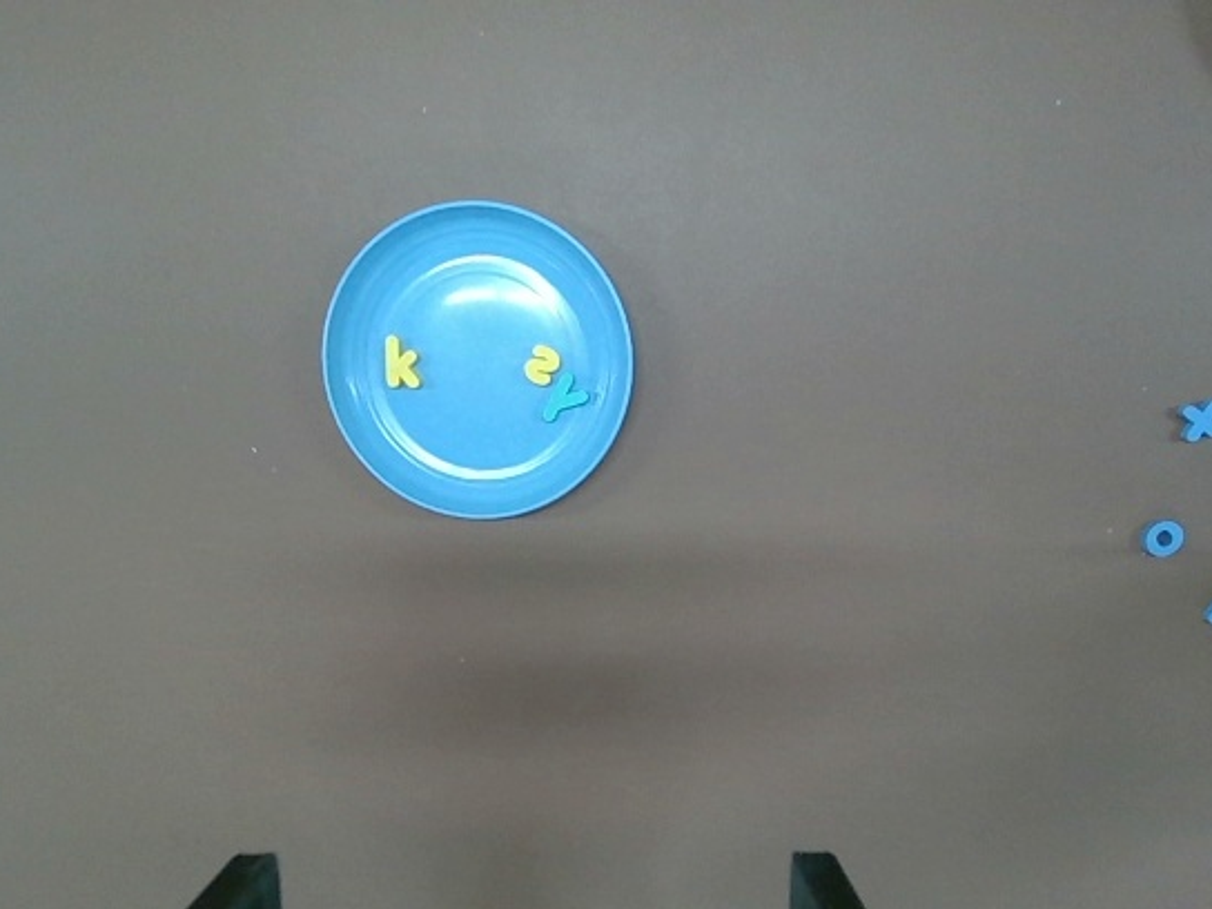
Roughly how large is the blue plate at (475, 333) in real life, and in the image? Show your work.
Actual span ≈ 19.8 cm
Edges: (477, 203), (477, 517)
Span in the image = 517 - 203 = 314 px
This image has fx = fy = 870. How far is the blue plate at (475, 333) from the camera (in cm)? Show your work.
Distance = focal length * actual span / span in the image = 870 * 19.8 / 314 = 54.9 cm
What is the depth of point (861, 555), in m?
0.593
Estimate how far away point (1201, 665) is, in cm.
60.5
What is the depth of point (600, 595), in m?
0.604
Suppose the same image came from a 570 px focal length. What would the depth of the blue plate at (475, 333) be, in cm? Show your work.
Distance = focal length * actual span / span in the image = 570 * 19.8 / 314 = 35.9 cm
